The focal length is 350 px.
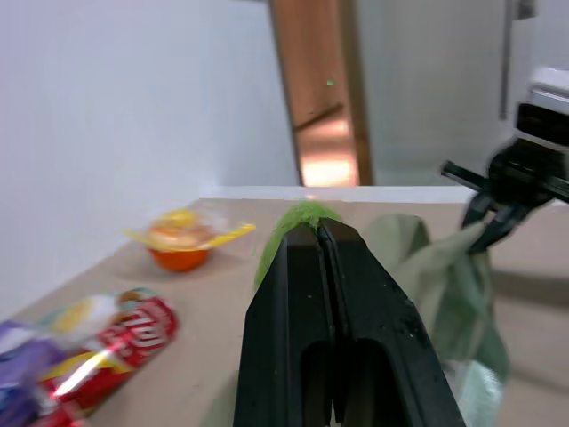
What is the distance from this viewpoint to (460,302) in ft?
0.793

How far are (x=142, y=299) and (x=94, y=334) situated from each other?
6.1 cm

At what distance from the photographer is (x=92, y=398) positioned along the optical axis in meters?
0.319

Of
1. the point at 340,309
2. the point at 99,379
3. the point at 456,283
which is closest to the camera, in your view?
the point at 340,309

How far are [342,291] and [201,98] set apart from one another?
34.99 inches

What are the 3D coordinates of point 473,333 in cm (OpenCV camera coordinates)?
(12.9, 8.2, 23.9)

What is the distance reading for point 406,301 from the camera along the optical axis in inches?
2.61

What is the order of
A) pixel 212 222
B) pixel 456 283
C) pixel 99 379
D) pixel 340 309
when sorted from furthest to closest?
pixel 212 222
pixel 99 379
pixel 456 283
pixel 340 309

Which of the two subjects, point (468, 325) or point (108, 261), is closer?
point (468, 325)

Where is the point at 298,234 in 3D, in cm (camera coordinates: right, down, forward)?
(0.3, 0.5, 8.5)

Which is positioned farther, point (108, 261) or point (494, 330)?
point (108, 261)

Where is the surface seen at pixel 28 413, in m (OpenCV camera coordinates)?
(-0.216, 0.169, 0.293)

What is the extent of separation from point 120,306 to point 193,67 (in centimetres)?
64.8

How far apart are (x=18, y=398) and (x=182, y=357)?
0.486 feet

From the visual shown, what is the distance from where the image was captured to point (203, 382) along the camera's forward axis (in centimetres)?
35.2

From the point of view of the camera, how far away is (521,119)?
0.257 meters

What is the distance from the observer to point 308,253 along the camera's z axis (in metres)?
0.076

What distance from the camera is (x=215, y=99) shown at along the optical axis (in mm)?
917

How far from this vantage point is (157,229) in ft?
1.716

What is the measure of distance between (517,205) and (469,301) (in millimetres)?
88

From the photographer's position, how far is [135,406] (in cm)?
33.9

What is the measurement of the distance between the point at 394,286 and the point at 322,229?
25mm

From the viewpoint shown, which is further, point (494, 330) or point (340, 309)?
point (494, 330)
